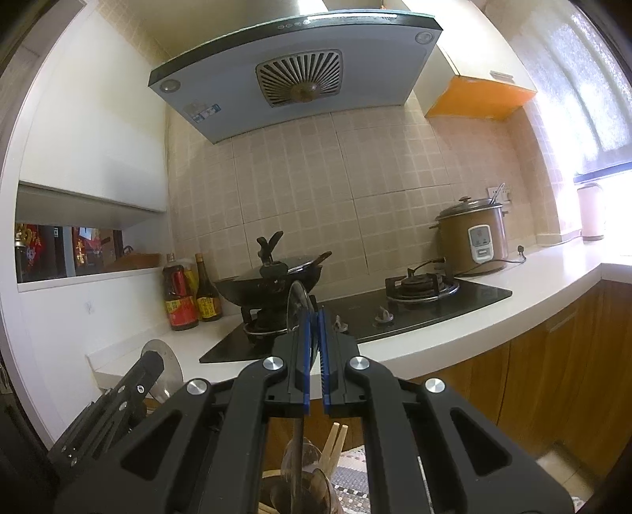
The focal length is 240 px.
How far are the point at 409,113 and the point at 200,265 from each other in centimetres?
113.6

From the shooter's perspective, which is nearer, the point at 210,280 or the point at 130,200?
the point at 130,200

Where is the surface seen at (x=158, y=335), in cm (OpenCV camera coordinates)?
(-57.4, 28.9, 73.0)

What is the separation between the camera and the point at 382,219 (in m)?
0.936

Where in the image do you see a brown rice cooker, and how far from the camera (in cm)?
(474, 233), 66.5 cm

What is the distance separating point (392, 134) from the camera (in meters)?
0.925

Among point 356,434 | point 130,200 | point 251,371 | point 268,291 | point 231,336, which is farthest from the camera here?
point 130,200

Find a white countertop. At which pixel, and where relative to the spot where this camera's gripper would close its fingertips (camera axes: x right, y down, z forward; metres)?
(454, 328), offset (0.258, 0.095, 0.253)

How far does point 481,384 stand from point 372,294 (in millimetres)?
478

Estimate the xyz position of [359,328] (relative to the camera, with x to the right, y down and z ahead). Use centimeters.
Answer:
(9.7, 15.4, 50.4)

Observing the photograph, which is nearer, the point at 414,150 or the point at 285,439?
the point at 285,439

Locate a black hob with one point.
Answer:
[395,312]

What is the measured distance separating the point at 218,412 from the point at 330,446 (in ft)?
0.351

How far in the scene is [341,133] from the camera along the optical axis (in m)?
0.936

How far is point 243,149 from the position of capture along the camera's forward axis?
0.957 metres

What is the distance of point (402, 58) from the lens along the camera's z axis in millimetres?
587

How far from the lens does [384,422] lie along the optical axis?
52 millimetres

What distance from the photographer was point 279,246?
95.8 cm

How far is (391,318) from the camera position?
0.485m

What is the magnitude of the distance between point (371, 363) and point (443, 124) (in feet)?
3.989
